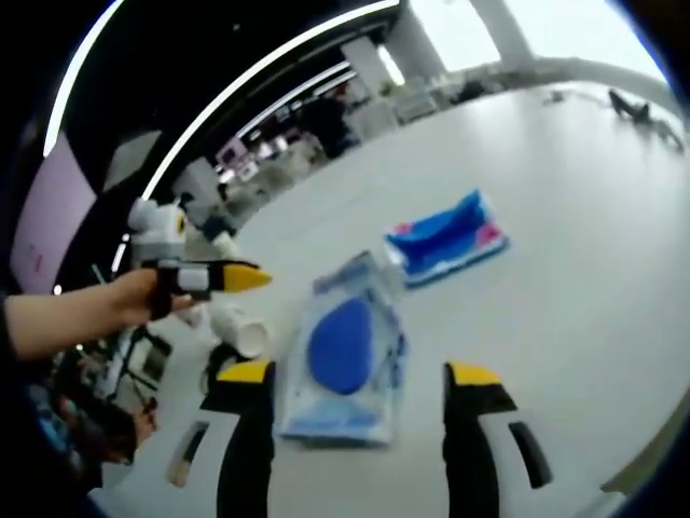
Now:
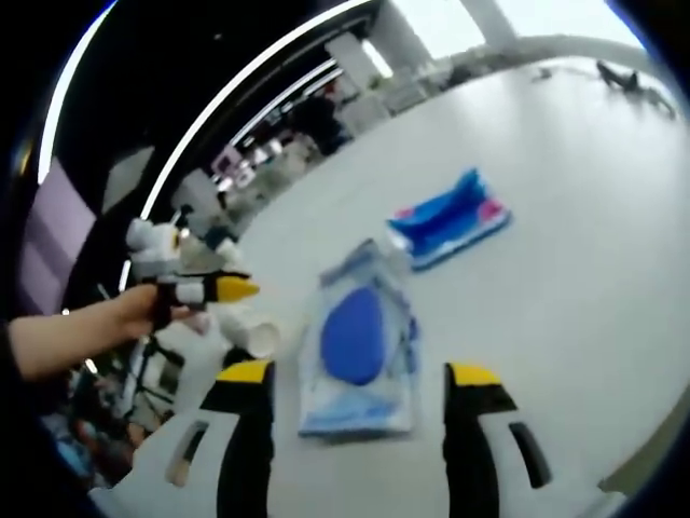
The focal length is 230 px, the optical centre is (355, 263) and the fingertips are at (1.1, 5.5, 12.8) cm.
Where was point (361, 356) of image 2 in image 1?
[348, 366]
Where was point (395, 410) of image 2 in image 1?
[376, 422]
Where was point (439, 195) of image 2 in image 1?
[439, 214]
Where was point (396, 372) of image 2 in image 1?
[380, 386]
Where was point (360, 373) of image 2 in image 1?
[345, 383]
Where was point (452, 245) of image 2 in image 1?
[447, 265]
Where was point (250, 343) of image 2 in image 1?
[239, 341]
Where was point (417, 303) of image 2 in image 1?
[408, 320]
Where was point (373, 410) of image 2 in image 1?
[355, 420]
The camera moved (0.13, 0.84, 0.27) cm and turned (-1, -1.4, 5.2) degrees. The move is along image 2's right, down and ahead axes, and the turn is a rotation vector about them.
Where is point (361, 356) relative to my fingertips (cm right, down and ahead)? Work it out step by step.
Match in image 1: (348, 366)
Lens distortion: small
Without the rotation = (348, 366) rotated by (1, 1.4, -5.2) degrees = (363, 361)
Shift in y = 361 - 356 = 5 px, too small to triangulate
Depth by eye ≈ 19.9 cm
Right of the camera ≈ 0.5 cm
Down from the camera ≈ 8.6 cm
From the fingertips = (right, down, depth) - fingertips = (0.5, 8.6, 19.9) - (1.1, 5.5, 12.8) = (-0.6, 3.1, 7.1) cm
Between the fingers? no
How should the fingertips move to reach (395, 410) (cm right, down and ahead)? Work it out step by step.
Match in image 1: (376, 422)
Lens distortion: too large to triangulate
Depth by eye ≈ 14.9 cm
Right of the camera ≈ 3.0 cm
Down from the camera ≈ 11.4 cm
From the fingertips = (right, down, depth) - fingertips = (3.0, 11.4, 14.9) - (1.1, 5.5, 12.8) = (1.9, 5.9, 2.1) cm
Between the fingers? no
